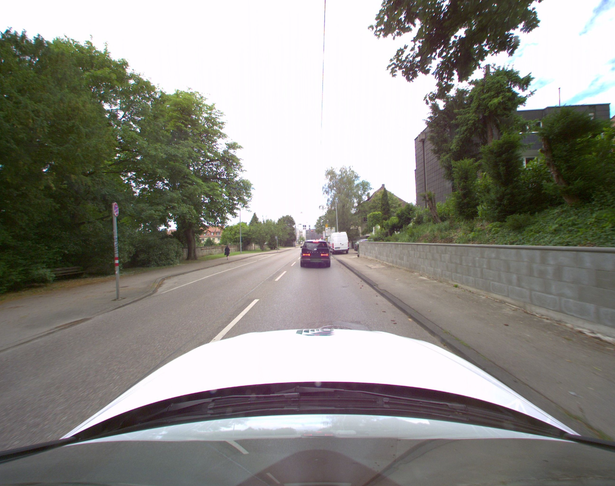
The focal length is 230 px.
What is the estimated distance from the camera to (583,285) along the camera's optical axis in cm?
339

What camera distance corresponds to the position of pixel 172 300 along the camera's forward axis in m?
6.92

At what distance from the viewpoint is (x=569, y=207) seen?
610cm

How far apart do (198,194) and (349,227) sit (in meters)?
28.9

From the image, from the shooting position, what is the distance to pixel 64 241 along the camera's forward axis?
40.7 ft

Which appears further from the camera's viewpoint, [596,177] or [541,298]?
[596,177]

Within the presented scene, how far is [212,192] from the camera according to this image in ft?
69.4

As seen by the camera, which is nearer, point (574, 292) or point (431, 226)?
point (574, 292)

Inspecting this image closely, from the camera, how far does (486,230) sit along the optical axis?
26.3ft

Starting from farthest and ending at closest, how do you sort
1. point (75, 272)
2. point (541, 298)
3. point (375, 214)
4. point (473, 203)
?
point (375, 214) > point (75, 272) > point (473, 203) > point (541, 298)

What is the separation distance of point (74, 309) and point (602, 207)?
533 inches

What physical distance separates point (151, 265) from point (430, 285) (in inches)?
765

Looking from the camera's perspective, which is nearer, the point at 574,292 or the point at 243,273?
the point at 574,292

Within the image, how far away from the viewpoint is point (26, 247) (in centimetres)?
971

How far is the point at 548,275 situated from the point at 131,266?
921 inches

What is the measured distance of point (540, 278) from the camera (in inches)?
159

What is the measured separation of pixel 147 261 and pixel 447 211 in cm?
2123

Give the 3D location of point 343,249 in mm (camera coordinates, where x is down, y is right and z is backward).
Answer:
(701, 4250, -27098)

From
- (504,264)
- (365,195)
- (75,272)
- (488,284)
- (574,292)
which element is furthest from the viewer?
(365,195)

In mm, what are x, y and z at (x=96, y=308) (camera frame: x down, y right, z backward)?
(1724, -5633, -6278)

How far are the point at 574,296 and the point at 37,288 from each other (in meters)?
16.8

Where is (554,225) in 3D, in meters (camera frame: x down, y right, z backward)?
(-0.44, 6.46, -5.90)

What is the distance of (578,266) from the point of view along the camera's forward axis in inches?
135
